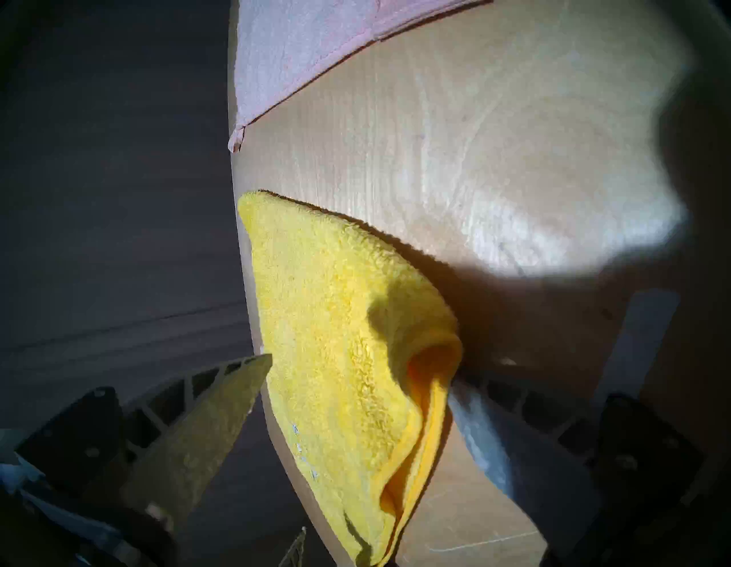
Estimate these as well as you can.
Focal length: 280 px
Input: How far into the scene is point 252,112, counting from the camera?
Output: About 10.1 in.
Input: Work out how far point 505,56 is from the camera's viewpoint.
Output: About 2.6 in.
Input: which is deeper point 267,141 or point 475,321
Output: Point 267,141.
